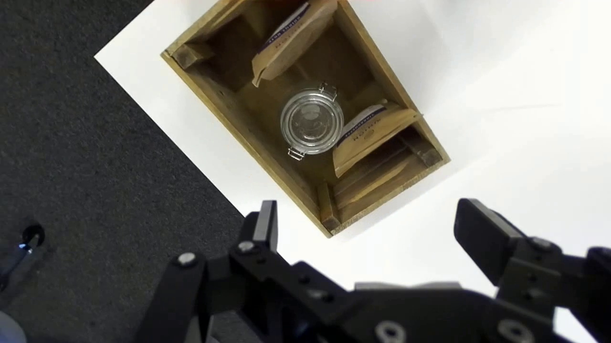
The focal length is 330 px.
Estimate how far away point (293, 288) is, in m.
0.088
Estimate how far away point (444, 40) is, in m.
0.539
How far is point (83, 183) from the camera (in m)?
1.439
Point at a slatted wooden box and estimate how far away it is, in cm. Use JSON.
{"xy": [221, 69], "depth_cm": 54.4}
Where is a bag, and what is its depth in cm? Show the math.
Pixel: (384, 119)
Endpoints: (333, 157), (400, 107)
Size in the image = √((400 - 333)² + (157 - 107)²) = 84 px
Actual size ≈ 11.7 cm
Distance from the camera = focal length × actual size / size in the image = 330 × 11.7 / 84 = 46.0 cm
